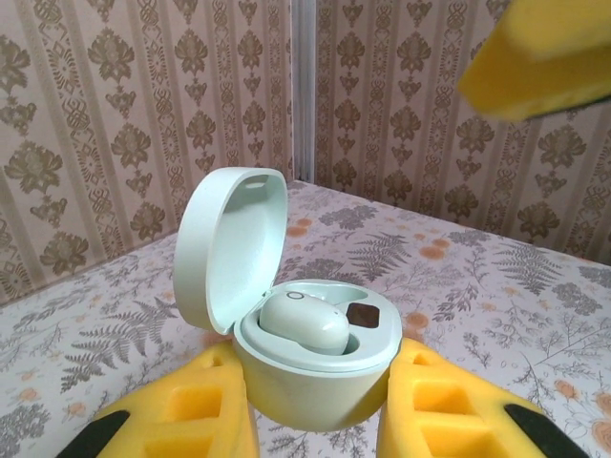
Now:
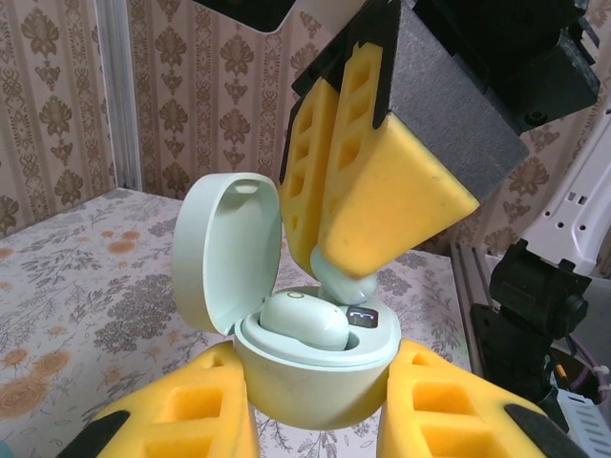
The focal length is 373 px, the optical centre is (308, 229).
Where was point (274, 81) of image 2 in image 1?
[450, 76]
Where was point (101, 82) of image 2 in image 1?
[289, 87]
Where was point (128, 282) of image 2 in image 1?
[301, 263]
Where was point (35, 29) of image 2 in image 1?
[247, 47]
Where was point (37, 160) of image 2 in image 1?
[238, 155]
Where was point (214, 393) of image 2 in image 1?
on the gripper
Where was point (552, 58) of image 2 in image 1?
moved
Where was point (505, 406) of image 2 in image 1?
on the gripper
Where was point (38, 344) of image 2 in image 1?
hidden
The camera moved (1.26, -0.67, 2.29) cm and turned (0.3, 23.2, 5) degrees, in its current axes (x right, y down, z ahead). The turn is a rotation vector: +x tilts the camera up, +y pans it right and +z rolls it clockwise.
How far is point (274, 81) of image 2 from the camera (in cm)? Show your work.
In image 1: (450, 76)
Lens distortion: small
With the camera's turn undone = (450, 76) rotated by (-0.3, -23.2, -5) degrees = (280, 82)
Shift in x = 280 − 274 = 6 px, too small to triangulate
Depth ≈ 70.1 cm
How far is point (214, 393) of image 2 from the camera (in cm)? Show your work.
In image 1: it moves with the camera, so can't triangulate
Depth ≈ 7.0 cm
